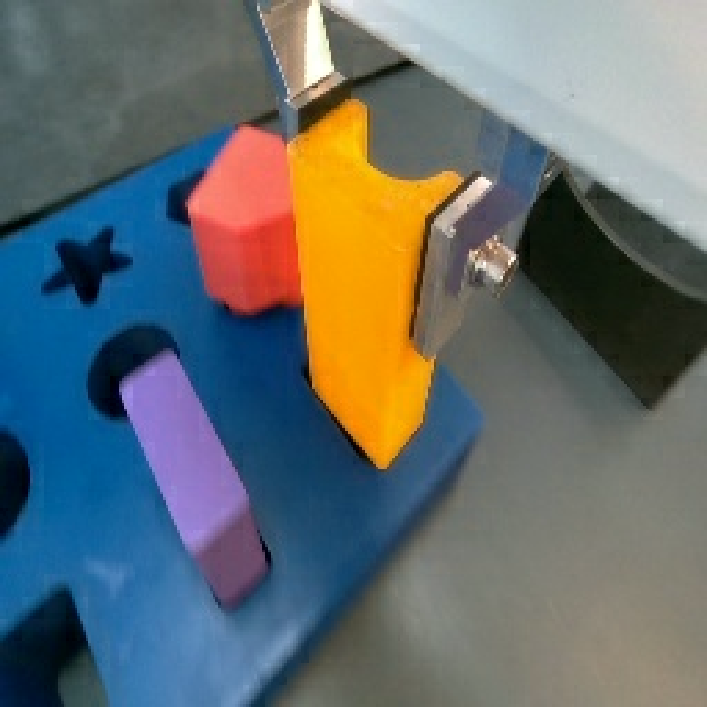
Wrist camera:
pixel (542, 75) z-depth: 2.6 in.
range to pixel (249, 139): 8.2 in.
pixel (305, 443) or pixel (299, 633) farther away: Pixel (305, 443).
distance camera to pixel (446, 396): 8.2 in.
pixel (211, 330) z-depth: 8.7 in.
camera range to pixel (31, 385): 8.0 in.
true distance pixel (211, 330) to pixel (249, 139): 2.9 in.
